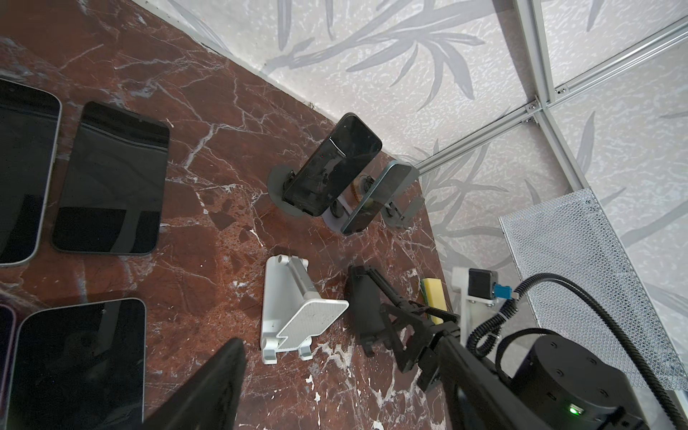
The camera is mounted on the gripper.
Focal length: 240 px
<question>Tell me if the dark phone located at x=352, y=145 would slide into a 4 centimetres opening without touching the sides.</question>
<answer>no</answer>
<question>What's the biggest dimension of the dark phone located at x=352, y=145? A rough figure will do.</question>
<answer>~14 centimetres</answer>
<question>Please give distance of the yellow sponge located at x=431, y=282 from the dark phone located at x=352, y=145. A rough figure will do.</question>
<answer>~44 centimetres</answer>
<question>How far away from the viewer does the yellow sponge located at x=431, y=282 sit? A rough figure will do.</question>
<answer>~61 centimetres</answer>
